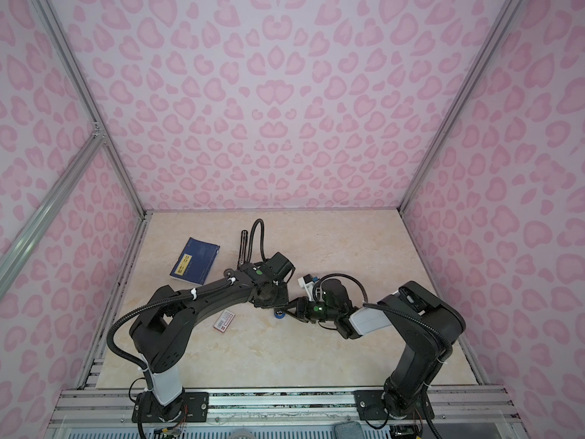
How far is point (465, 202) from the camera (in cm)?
91.6
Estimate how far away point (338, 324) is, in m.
0.75
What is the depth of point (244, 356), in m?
0.84
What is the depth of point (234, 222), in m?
1.19
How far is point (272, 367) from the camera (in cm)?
82.0
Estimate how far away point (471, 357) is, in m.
0.88
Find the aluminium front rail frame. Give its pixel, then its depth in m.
(477, 410), 0.745 m
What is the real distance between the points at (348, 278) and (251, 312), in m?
0.34
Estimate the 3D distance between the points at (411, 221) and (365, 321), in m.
0.76
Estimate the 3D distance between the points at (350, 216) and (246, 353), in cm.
73.7
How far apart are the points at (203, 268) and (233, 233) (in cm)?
20.4
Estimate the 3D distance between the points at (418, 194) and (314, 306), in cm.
72.8
